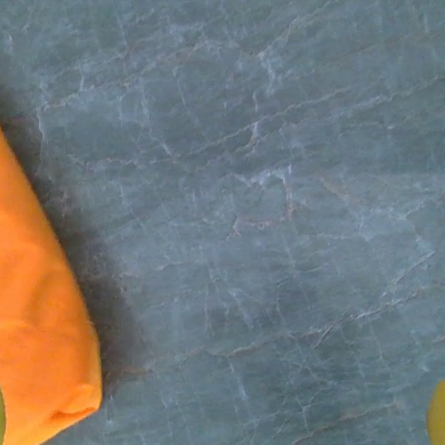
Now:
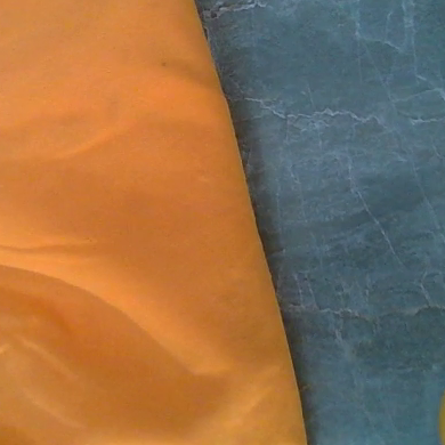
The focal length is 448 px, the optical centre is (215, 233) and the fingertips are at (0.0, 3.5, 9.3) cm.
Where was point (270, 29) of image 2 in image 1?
[74, 116]
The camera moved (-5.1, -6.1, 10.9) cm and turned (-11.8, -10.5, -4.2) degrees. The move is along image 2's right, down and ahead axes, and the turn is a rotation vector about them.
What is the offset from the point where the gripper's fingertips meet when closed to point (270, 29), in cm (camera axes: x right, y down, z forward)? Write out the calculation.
In image 1: (74, 116)
Lens distortion: small
Corrected for the turn = (74, 116) rotated by (11.8, 10.5, 4.2) degrees = (165, 9)
Disparity in x = 165 - 270 = -105 px
Pixels from centre = 165 - 215 = -50 px
Depth = (focal length * move right - pixels from centre * move ahead) / disparity = (448 * (-5.1) - (-50) * 10.9) / (-105) = (-2284.8 - (-545)) / (-105) = -1739.8 / (-105) = 16.6 cm
Right of the camera = (x - centre x) * depth / focal length = (270 - 215) * 16.6 / 448 = 2.0 cm
Down from the camera = (y - centre y) * depth / focal length = (29 - 233) * 16.6 / 448 = -7.6 cm
From the fingertips = (right, down, depth) - fingertips = (2.0, -7.6, 16.6) - (0.0, 3.5, 9.3) = (2.0, -11.1, 7.3) cm
Would the fingertips close on that exact spot? no
